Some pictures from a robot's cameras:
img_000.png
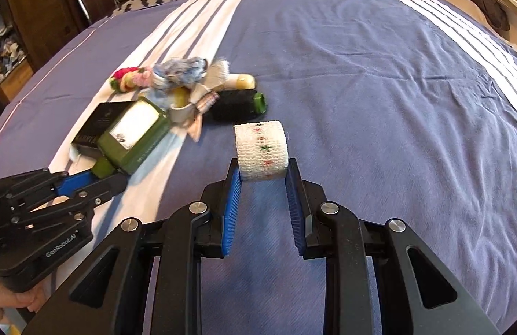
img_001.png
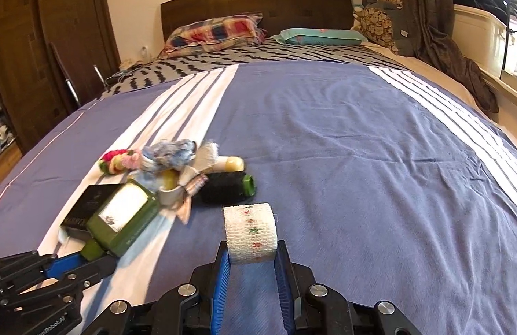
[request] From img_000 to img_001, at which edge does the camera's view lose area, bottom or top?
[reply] bottom
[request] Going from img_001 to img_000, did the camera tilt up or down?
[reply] down
